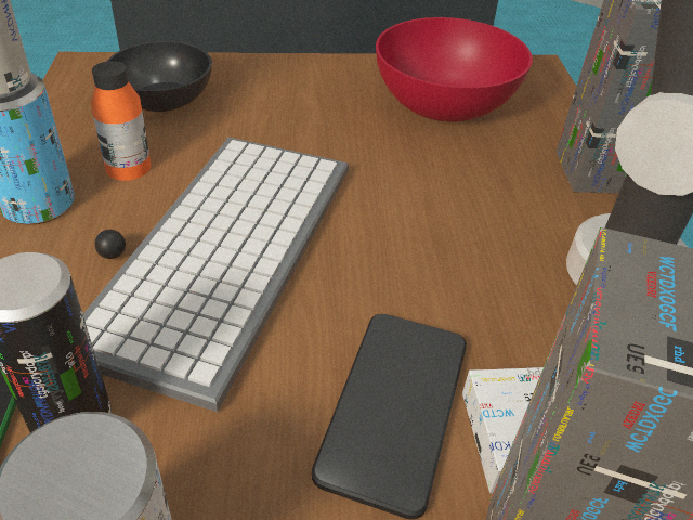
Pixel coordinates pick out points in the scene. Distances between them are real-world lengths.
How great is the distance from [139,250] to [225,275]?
0.268 feet

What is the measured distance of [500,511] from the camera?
35.0 cm

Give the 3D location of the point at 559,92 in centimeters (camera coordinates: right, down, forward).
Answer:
(25.0, -19.7, 81.5)

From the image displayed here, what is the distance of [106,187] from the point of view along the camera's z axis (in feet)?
2.089

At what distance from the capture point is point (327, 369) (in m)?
0.493

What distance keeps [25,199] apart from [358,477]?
0.370 metres

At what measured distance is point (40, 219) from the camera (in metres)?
0.586

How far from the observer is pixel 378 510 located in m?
0.417

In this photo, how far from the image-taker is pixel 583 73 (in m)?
0.654

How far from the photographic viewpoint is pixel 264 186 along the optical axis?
2.043 ft

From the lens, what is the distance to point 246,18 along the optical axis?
1.163 metres

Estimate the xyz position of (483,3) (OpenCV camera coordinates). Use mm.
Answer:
(233, -438, 1175)

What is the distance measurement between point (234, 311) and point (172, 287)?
0.189ft

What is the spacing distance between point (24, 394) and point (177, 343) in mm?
119

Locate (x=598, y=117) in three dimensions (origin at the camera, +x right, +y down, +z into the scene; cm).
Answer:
(22.3, -12.6, 61.6)

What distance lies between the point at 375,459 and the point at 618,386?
237 millimetres

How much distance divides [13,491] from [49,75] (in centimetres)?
62.8

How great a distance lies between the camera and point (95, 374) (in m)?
0.412
